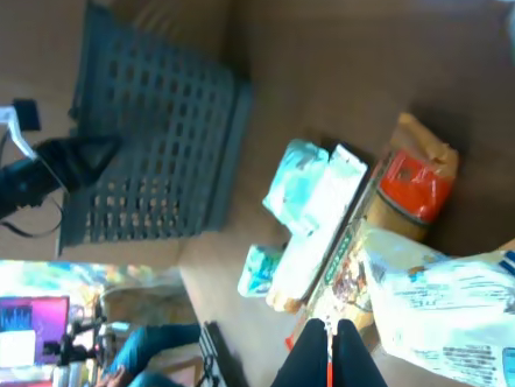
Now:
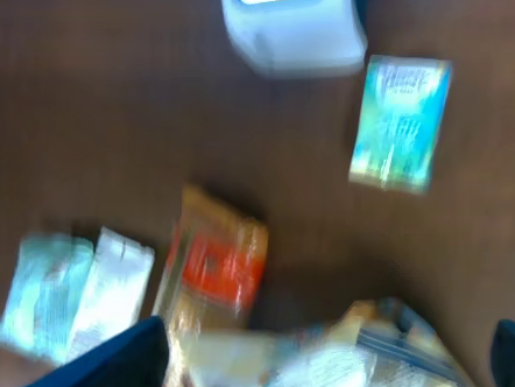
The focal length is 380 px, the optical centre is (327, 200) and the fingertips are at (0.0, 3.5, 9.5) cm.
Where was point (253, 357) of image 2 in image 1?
[411, 253]
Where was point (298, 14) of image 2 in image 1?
out of view
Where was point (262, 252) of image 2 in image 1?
[450, 175]
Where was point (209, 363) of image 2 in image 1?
[376, 248]
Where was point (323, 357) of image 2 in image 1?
[469, 268]
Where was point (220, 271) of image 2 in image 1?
[409, 182]
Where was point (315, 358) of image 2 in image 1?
[461, 267]
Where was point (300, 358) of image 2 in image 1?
[447, 263]
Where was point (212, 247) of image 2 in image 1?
[407, 162]
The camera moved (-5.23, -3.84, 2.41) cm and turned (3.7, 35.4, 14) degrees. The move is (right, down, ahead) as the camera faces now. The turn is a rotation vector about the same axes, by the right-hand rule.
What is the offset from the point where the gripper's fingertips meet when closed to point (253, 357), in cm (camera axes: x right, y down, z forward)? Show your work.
In image 1: (411, 253)
Lens distortion: small
With the camera's turn undone = (411, 253) rotated by (-3.7, -35.4, -14) degrees = (183, 289)
Parallax in x = 183 − 253 = -70 px
Pixels from centre = 183 − 327 = -144 px
Depth = (focal length × move right − pixels from centre × move ahead) / parallax = (380 × (-5.23) − (-144) × 2.41) / (-70) = (-1987.4 − (-347.04)) / (-70) = -1640.36 / (-70) = 23.4 cm
Right of the camera = (x − centre x) × depth / focal length = (253 − 327) × 23.4 / 380 = -4.6 cm
Down from the camera = (y − centre y) × depth / focal length = (357 − 200) × 23.4 / 380 = 9.7 cm
Offset = (right, down, depth) − fingertips = (-4.6, 9.7, 23.4) − (0.0, 3.5, 9.5) = (-4.6, 6.2, 13.9) cm
Is that point where the fingertips would close? no
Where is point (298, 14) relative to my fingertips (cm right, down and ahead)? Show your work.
In image 1: out of view, so can't triangulate
Estimated depth ≈ 23.2 cm
Right of the camera = (x − centre x) × depth / focal length = (298 − 327) × 23.2 / 380 = -1.8 cm
Down from the camera = (y − centre y) × depth / focal length = (14 − 200) × 23.2 / 380 = -11.4 cm
Offset = (right, down, depth) − fingertips = (-1.8, -11.4, 23.2) − (0.0, 3.5, 9.5) = (-1.8, -14.9, 13.7) cm
Is that point where the fingertips would close? no
